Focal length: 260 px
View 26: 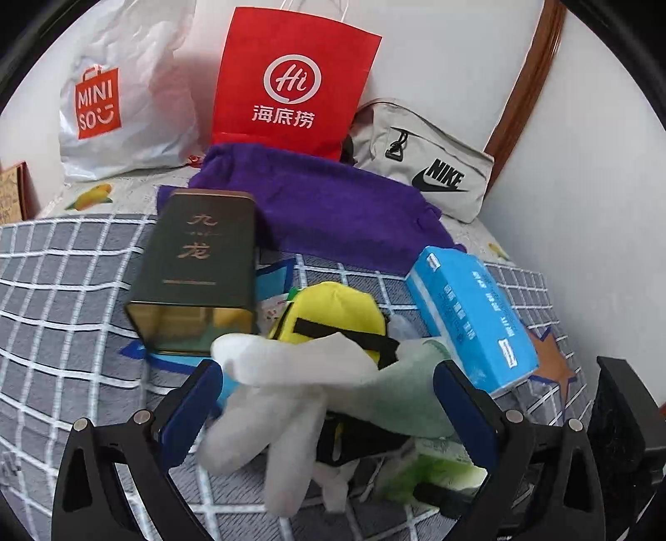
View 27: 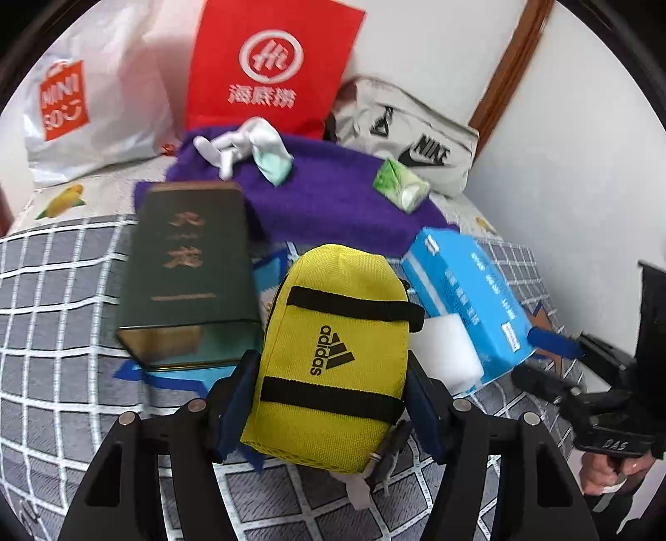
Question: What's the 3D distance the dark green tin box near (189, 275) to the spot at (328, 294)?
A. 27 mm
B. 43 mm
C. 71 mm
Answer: C.

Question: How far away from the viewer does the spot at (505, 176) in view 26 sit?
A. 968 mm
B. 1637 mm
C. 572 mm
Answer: C.

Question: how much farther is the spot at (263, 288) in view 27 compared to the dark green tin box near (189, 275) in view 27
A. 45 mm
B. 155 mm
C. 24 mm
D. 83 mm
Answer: D.

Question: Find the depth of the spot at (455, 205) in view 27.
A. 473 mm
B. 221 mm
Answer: A.

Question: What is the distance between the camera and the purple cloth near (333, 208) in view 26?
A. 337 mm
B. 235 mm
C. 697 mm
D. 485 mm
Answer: A.

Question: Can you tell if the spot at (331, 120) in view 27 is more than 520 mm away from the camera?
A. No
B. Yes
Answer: A.

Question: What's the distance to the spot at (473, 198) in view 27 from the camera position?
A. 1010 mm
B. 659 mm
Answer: B.

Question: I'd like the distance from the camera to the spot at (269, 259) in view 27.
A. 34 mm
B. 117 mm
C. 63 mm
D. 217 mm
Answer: D.

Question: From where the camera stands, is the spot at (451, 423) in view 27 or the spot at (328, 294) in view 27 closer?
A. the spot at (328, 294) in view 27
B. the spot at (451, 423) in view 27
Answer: B.

